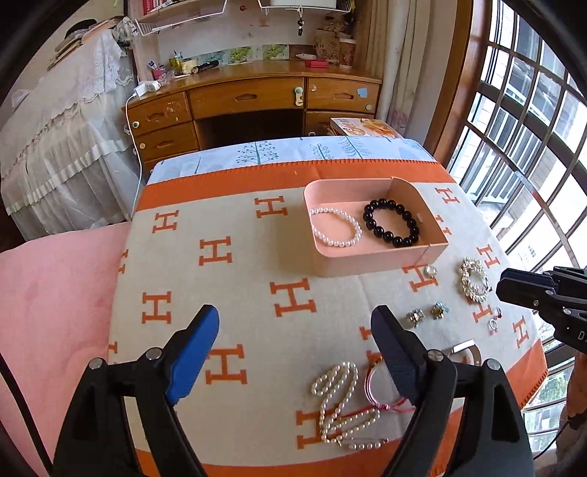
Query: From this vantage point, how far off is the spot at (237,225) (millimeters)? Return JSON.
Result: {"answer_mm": 320}
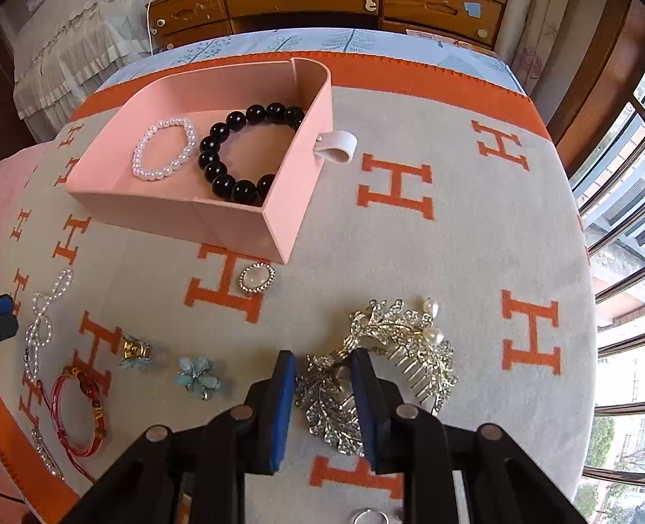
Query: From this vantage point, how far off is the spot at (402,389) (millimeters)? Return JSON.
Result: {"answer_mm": 118}
